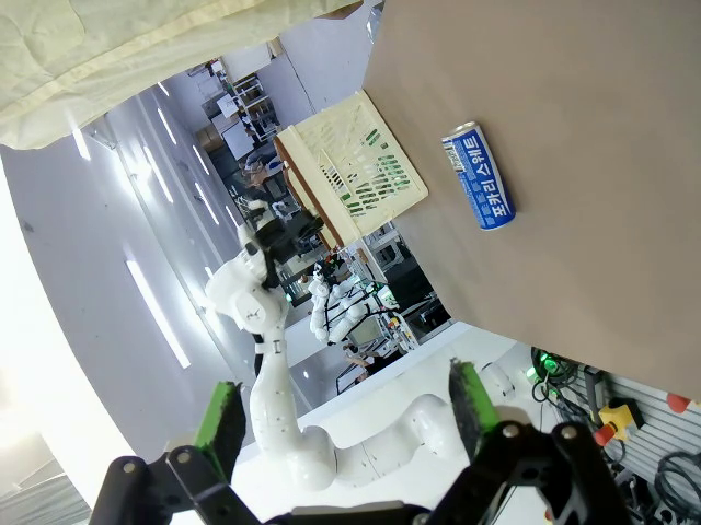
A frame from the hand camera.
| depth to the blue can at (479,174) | 0.46 m. |
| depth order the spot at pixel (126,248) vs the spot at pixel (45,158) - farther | The spot at pixel (126,248). |
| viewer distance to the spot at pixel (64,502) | 1.96 m. |
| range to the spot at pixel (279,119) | 5.86 m. |
